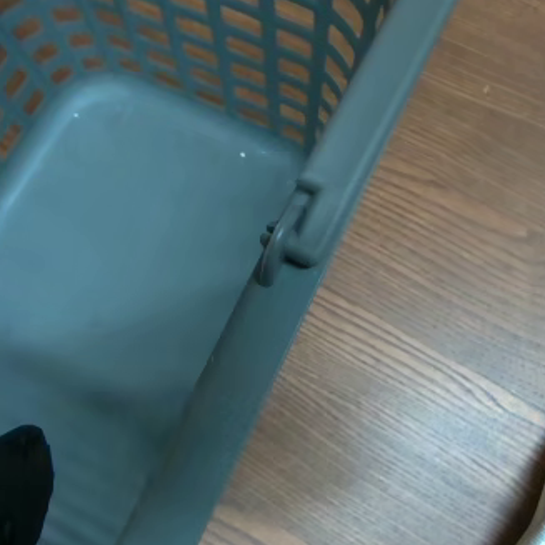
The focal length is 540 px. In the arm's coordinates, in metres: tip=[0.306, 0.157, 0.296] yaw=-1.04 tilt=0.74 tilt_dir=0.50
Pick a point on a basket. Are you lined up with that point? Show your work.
Basket: pixel (69, 120)
Where the gripper would land if lowered vertically: (316, 431)
Gap right in the picture ≈ -0.196 m
Gap up in the picture ≈ 0.229 m
Picture right, in the arm's axes = (cos(yaw), sin(yaw)) = (cos(-1.04), sin(-1.04)) = (0.506, -0.862)
Picture up, in the arm's axes = (-sin(yaw), cos(yaw)) = (0.862, 0.506)
Move = gap right × picture right + gap up × picture up = -0.196 × (0.506, -0.862) + 0.229 × (0.862, 0.506) = (0.098, 0.285) m
New position = tip + move = (0.306, 0.157) + (0.098, 0.285) = (0.404, 0.442) m
Distance to move = √(0.098² + 0.285²) = 0.301 m
Lined up (within 0.02 m)? 0.301 ≥ 0.02, so no
